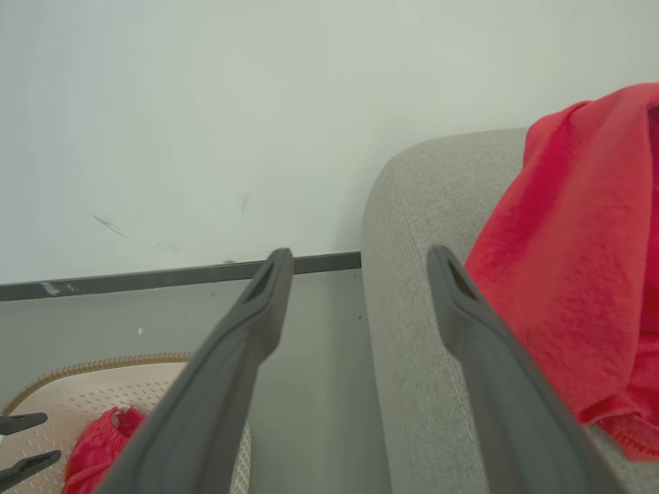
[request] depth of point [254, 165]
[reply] Approximately 52.6 cm
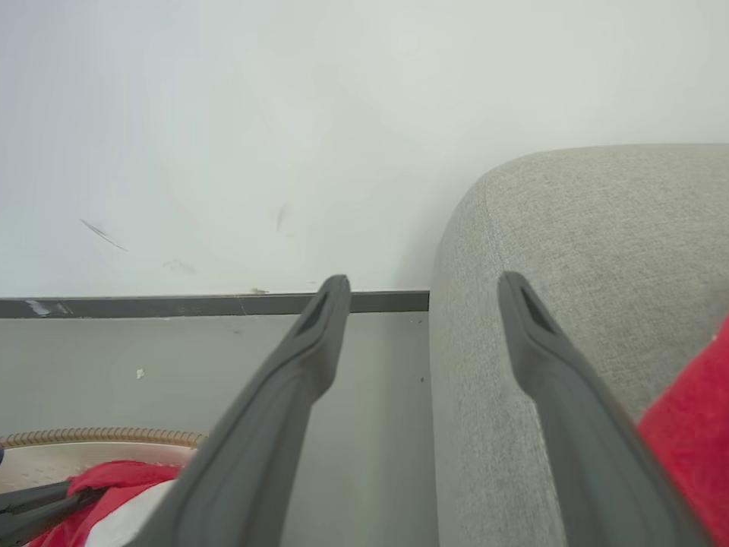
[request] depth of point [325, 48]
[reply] Approximately 34.0 cm
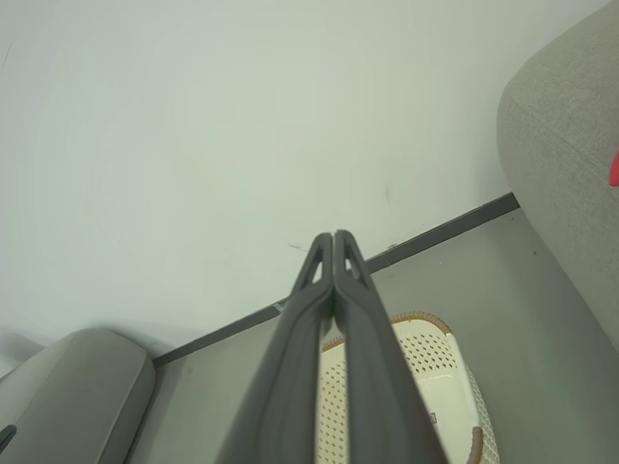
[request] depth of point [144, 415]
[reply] Approximately 103.1 cm
